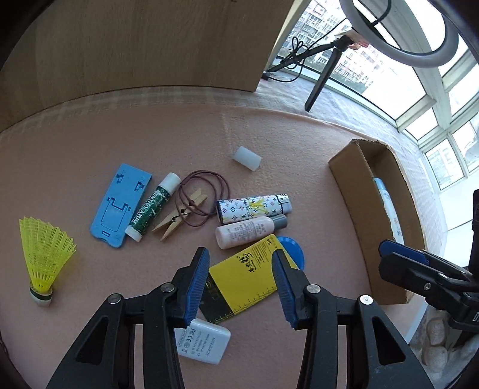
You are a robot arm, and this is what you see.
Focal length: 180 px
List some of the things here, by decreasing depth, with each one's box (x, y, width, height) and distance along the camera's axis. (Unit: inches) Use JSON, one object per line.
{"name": "cardboard box", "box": [329, 139, 96, 166], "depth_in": 8.8}
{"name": "white plastic cap", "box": [233, 146, 29, 25], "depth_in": 8.0}
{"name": "blue round cap", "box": [277, 236, 28, 35], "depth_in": 7.0}
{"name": "patterned lighter", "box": [217, 194, 75, 30], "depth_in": 6.8}
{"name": "white plastic cap", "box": [159, 172, 22, 23], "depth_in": 6.3}
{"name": "brown hair tie", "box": [175, 170, 55, 57], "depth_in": 6.3}
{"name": "pink cosmetic bottle", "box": [215, 214, 73, 35], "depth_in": 6.1}
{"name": "wooden clothespin", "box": [153, 189, 54, 52], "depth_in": 6.1}
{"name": "yellow card", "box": [200, 234, 98, 89], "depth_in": 6.0}
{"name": "green lip balm tube", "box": [125, 172, 56, 70], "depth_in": 5.3}
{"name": "white plastic cap", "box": [125, 225, 18, 17], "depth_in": 5.2}
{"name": "white power adapter", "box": [174, 319, 57, 45], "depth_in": 4.4}

